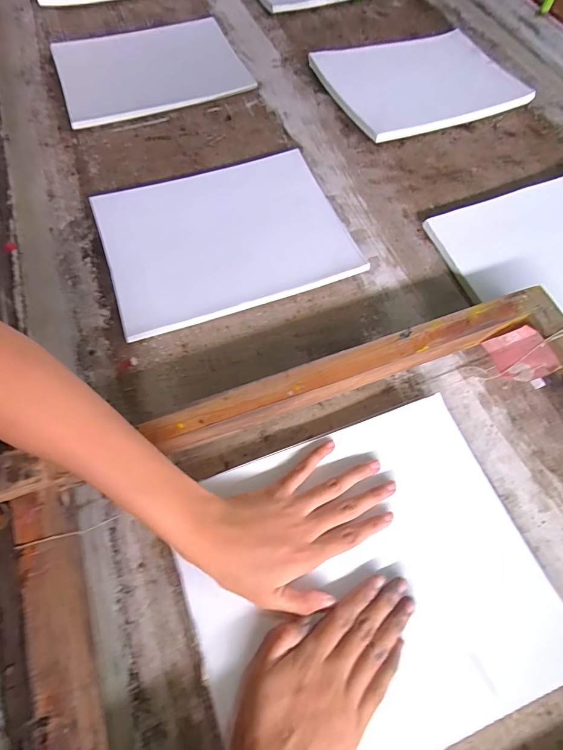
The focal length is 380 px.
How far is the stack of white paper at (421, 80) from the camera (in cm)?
59.7
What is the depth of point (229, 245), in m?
0.452
